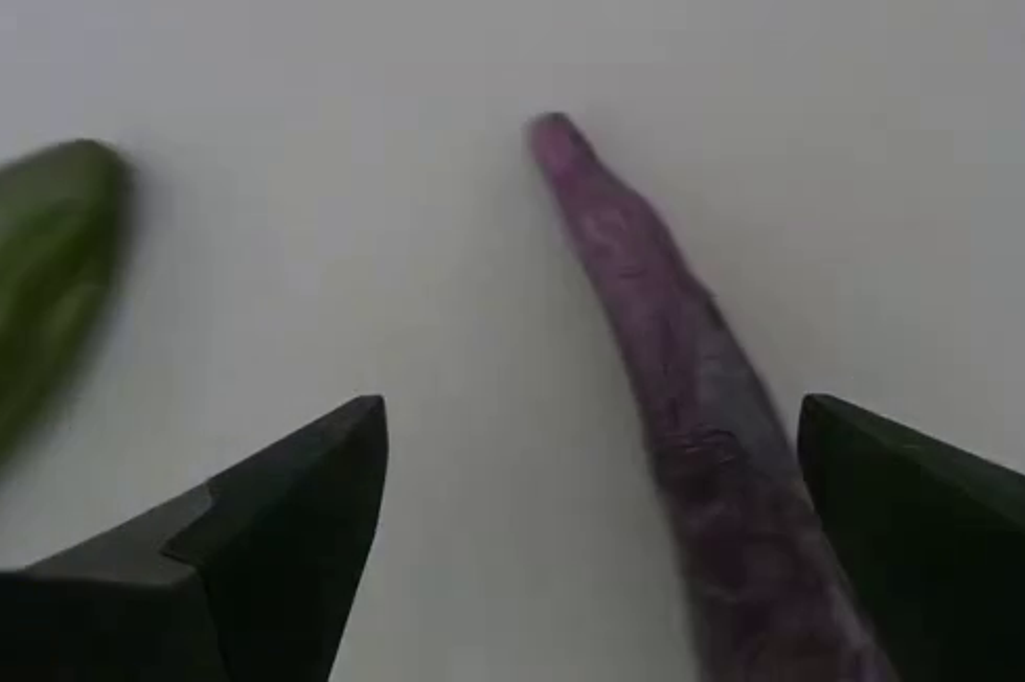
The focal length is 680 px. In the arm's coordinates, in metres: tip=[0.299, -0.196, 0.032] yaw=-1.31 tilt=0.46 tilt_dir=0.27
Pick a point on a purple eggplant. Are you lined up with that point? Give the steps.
Purple eggplant: at (687, 390)
Spot straight below the gripper: (571, 418)
Error right in the picture ≈ 0.021 m
Error up in the picture ≈ 0.006 m
Picture right, in the arm's axes = (cos(yaw), sin(yaw)) = (cos(-1.31), sin(-1.31)) = (0.258, -0.966)
Picture up, in the arm's axes = (-sin(yaw), cos(yaw)) = (0.966, 0.258)
Move = error right × picture right + error up × picture up = 0.021 × (0.258, -0.966) + 0.006 × (0.966, 0.258) = (0.011, -0.019) m
Target = tip + move = (0.299, -0.196) + (0.011, -0.019) = (0.310, -0.215) m
Length of the move = √(0.011² + (-0.019)²) = 0.022 m
Lined up (within 0.02 m)? 0.022 ≥ 0.02, so no
